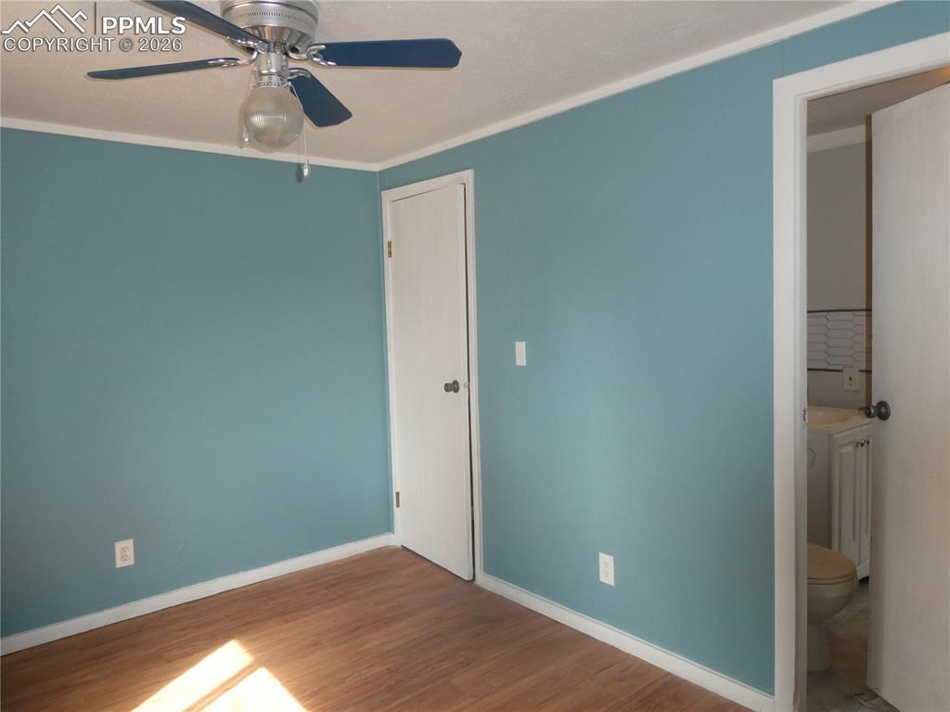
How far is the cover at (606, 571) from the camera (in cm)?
263.7
